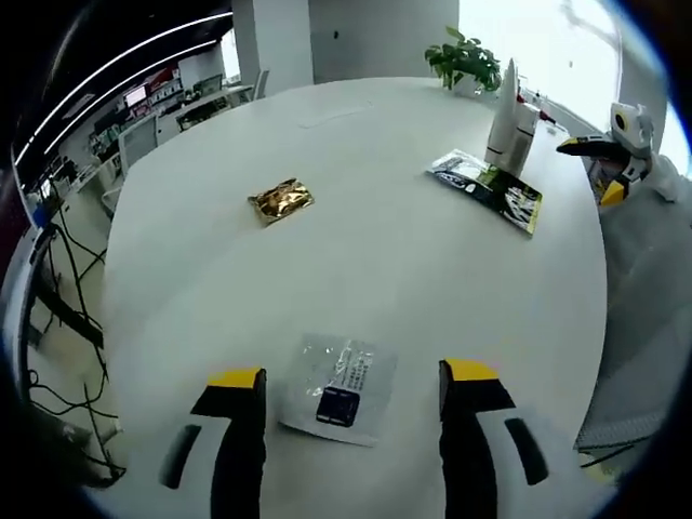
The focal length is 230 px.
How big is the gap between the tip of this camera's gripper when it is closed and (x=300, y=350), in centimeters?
3.6

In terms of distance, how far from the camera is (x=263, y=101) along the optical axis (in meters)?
0.670

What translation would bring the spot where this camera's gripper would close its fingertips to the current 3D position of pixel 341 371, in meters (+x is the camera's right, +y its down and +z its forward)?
(-0.003, 0.020, 0.007)

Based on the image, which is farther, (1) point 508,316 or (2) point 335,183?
(2) point 335,183

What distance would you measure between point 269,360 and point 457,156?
1.170 ft

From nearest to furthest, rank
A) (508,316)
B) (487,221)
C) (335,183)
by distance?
(508,316)
(487,221)
(335,183)

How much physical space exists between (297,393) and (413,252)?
0.462 feet

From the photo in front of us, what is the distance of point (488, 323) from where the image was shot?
5.69 inches

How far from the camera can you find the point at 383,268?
0.180 meters

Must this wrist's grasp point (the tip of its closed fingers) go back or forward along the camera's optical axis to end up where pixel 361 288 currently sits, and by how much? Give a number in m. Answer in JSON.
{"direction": "forward", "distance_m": 0.045}

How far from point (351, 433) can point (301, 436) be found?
0.031 metres

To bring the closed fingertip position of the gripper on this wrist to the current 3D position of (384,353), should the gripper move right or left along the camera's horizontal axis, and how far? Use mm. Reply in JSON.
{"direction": "right", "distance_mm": 24}

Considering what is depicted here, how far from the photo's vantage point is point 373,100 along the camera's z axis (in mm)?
553

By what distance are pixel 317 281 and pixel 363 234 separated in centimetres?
6.2

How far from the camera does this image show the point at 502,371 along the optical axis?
0.121m

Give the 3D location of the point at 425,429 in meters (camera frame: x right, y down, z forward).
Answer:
(0.045, 0.103, 0.104)

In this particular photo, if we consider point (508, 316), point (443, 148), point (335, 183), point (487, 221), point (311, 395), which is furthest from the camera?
point (443, 148)

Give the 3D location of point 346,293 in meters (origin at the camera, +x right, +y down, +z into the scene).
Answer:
(-0.003, 0.025, 0.167)

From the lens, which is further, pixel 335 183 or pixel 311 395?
pixel 335 183

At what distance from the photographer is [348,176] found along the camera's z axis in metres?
0.266

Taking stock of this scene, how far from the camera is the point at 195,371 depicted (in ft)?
0.414

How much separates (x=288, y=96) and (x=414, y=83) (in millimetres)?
655

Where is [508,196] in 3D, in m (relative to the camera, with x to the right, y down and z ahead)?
(0.204, -0.081, 0.235)

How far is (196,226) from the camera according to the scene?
0.225 metres

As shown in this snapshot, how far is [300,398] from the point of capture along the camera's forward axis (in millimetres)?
120

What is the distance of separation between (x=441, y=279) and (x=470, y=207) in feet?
0.369

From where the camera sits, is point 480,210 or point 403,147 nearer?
point 480,210
